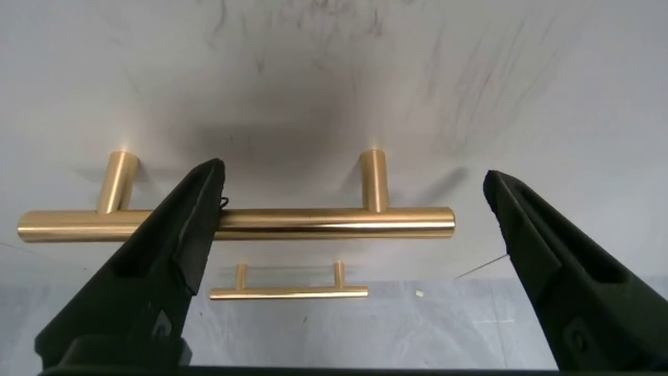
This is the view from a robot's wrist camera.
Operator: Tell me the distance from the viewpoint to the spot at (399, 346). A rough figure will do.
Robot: 20 inches.
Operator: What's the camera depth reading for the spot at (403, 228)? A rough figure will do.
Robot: 5 inches.
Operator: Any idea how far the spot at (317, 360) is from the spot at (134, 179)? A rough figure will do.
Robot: 17 inches.
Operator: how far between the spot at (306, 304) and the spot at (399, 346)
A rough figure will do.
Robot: 6 inches.
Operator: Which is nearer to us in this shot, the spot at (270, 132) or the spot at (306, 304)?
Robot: The spot at (270, 132).
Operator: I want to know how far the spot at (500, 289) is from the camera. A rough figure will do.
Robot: 21 inches.
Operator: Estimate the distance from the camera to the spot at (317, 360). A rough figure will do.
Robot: 19 inches.
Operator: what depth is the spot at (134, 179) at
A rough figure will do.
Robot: 6 inches.
